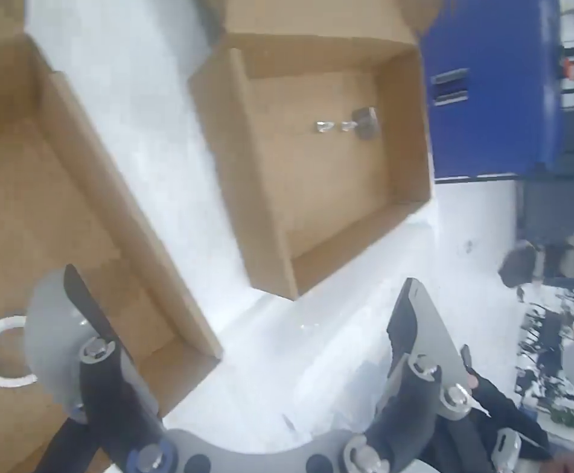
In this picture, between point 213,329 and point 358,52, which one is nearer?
point 213,329

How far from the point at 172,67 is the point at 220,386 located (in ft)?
1.013

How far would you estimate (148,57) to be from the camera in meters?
0.234

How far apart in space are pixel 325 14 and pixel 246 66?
0.095 metres

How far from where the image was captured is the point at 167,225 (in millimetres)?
250

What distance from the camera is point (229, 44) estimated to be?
0.719ft

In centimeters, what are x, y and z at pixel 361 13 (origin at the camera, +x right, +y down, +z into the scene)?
(8.1, -24.1, 33.4)

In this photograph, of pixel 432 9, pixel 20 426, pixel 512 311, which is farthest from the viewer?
pixel 512 311

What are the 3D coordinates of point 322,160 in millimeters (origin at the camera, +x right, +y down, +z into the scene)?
(45, -97, 385)

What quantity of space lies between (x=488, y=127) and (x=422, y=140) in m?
0.778

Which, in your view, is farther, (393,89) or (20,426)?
(393,89)

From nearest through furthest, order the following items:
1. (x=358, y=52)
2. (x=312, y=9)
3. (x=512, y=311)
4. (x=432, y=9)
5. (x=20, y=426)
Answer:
(x=20, y=426) < (x=312, y=9) < (x=358, y=52) < (x=432, y=9) < (x=512, y=311)

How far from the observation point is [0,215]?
168mm

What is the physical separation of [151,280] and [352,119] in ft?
1.146

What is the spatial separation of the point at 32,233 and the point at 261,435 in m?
0.331

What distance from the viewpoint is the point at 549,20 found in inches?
34.25

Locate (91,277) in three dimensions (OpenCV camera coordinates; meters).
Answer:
(-0.149, 0.030, 0.204)

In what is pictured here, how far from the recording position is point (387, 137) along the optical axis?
18.97 inches

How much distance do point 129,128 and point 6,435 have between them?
0.812 ft

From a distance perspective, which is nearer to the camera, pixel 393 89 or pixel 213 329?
pixel 213 329

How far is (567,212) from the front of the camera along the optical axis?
3710 millimetres

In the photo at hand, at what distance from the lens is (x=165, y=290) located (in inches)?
7.99

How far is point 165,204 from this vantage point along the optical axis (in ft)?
0.814
